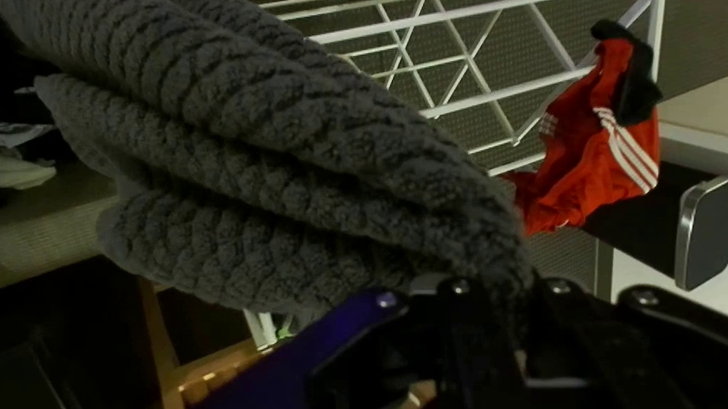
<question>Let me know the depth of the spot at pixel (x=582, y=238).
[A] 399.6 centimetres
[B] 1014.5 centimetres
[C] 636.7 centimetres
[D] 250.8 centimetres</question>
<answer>D</answer>
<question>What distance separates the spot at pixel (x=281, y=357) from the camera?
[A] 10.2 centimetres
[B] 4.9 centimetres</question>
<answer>A</answer>
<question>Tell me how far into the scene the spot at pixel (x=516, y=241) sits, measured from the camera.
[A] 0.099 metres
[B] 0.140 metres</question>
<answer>B</answer>
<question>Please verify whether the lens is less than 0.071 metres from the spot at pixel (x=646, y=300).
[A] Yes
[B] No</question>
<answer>B</answer>
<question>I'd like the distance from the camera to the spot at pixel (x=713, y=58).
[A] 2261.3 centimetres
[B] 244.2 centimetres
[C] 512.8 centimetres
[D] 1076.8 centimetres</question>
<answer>B</answer>
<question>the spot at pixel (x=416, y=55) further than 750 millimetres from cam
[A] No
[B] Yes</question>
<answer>B</answer>
